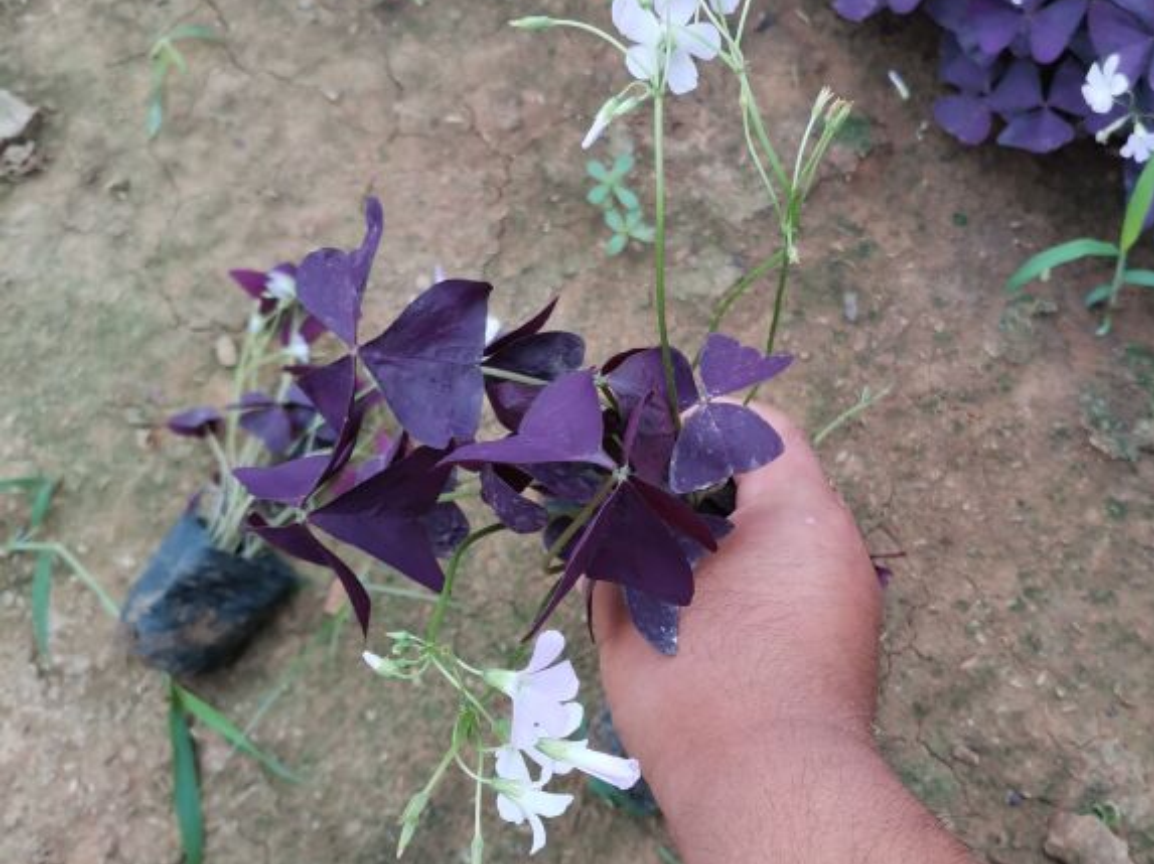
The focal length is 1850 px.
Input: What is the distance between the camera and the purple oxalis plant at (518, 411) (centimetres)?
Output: ~55.9cm
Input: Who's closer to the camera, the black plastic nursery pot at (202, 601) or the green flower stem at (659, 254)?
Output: the green flower stem
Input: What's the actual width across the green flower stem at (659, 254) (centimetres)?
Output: ~0.2cm
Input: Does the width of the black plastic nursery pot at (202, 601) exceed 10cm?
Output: no
